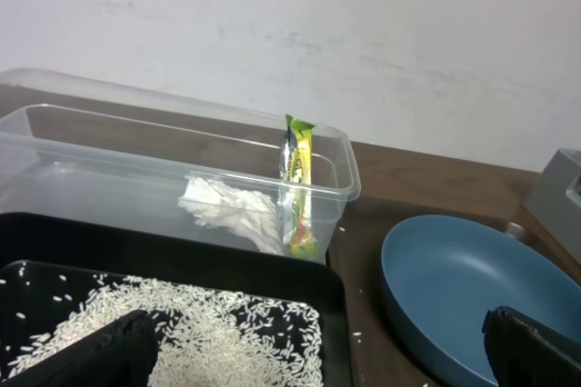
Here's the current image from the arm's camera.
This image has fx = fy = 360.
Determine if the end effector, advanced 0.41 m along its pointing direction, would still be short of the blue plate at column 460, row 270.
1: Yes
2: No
2: No
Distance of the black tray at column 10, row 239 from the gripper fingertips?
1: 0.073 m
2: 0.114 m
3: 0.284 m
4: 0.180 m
3: 0.284 m
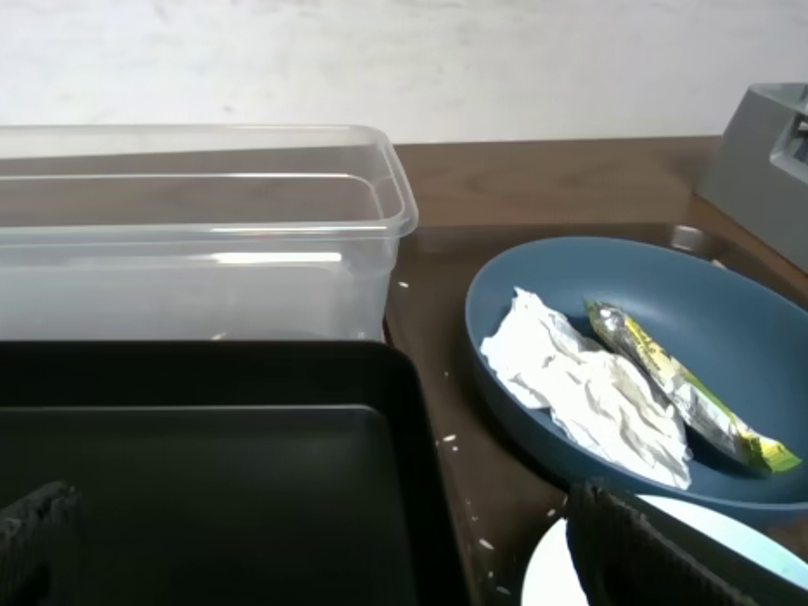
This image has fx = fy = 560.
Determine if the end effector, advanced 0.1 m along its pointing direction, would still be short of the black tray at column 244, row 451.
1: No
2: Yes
2: Yes
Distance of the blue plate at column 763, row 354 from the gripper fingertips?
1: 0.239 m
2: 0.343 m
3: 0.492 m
2: 0.343 m
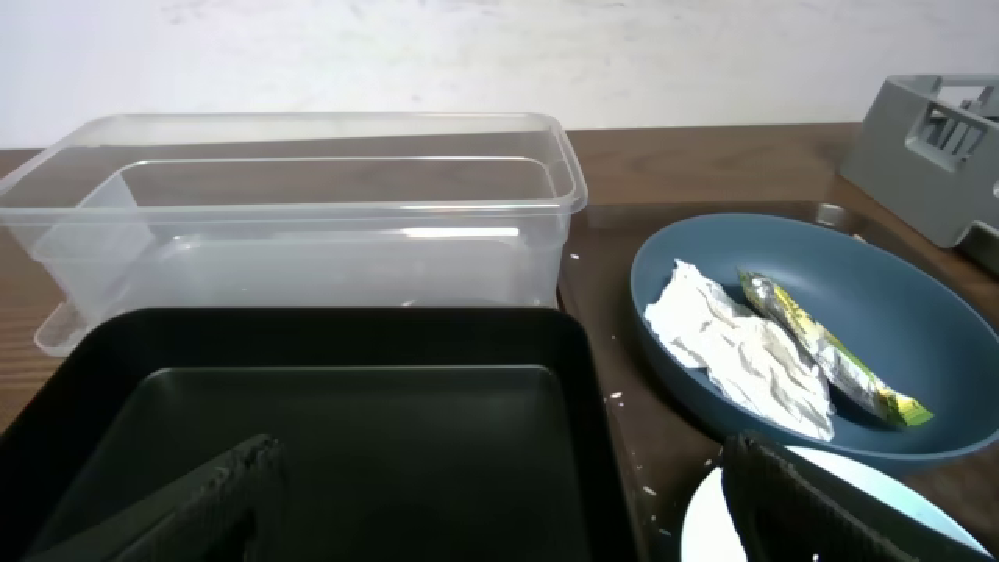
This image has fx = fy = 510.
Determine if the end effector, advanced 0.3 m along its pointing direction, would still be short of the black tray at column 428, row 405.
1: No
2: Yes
1: No
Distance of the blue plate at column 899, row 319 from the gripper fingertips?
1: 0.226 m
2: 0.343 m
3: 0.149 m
2: 0.343 m
